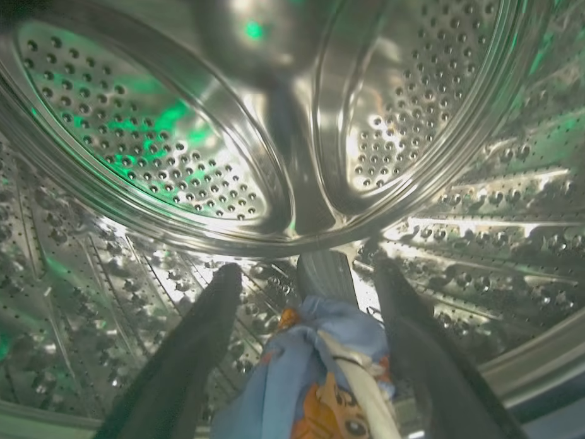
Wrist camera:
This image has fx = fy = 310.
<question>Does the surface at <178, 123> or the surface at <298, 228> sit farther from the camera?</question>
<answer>surface at <298, 228></answer>
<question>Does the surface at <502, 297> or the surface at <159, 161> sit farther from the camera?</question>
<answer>surface at <159, 161></answer>
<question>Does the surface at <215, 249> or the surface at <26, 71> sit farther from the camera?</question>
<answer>surface at <215, 249></answer>
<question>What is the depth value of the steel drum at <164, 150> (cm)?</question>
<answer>35.5</answer>
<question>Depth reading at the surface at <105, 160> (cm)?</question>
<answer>35.5</answer>
